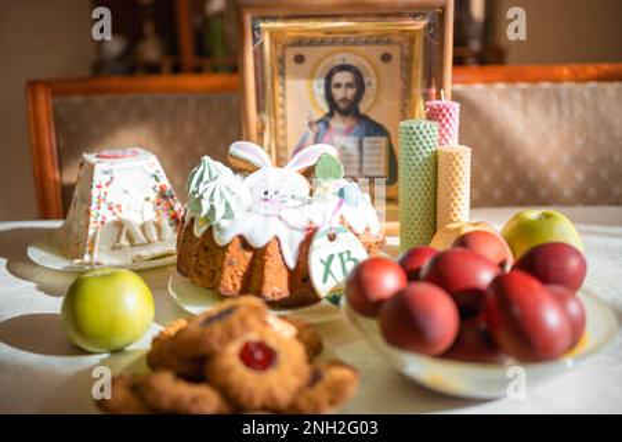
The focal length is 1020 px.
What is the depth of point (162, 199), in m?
1.110
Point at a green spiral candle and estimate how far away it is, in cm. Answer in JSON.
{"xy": [418, 183], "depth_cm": 102.9}
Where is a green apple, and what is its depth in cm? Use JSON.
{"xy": [107, 310], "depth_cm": 85.2}
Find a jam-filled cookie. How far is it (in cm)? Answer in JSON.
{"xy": [260, 370], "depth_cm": 75.2}
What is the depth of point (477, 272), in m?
0.782
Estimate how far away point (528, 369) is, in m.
0.734
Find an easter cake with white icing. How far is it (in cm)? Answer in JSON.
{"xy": [267, 221], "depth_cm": 92.4}
